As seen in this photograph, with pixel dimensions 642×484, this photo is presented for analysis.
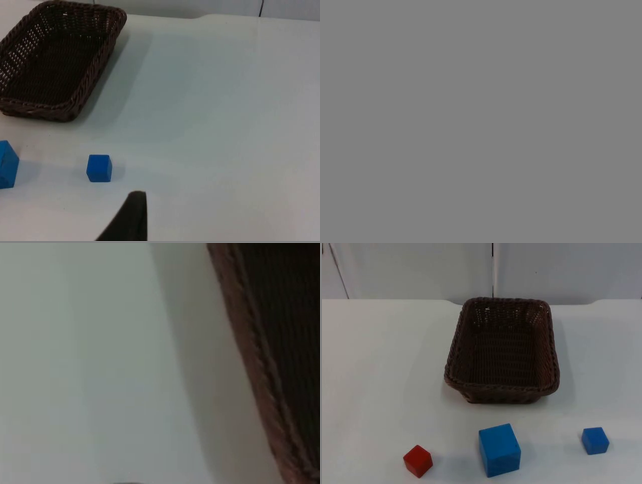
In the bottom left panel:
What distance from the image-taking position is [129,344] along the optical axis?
1.744ft

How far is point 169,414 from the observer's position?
1.662ft

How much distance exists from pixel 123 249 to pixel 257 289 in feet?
0.369

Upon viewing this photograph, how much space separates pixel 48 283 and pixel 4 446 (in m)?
0.138

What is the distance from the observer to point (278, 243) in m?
0.596

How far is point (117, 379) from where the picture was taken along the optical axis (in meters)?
0.514

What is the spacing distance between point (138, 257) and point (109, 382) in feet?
0.397

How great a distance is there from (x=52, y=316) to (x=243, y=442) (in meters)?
0.165

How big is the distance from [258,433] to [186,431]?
5.3 centimetres

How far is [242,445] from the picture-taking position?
1.657 ft

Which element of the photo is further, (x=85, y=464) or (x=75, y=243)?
(x=75, y=243)

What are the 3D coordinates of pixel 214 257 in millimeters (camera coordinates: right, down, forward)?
(40, -77, 523)

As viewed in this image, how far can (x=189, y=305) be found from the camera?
0.562 m

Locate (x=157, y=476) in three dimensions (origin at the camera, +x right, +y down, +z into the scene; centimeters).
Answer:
(-0.2, 7.4, 48.0)

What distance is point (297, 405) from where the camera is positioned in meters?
0.520

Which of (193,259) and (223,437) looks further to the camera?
(193,259)

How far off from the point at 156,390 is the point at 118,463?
6.4cm

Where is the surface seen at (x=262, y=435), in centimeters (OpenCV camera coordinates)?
(7.3, 5.0, 51.3)

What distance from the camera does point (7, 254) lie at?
0.554 meters

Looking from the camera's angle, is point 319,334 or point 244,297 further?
point 319,334

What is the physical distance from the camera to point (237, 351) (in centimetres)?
54.8
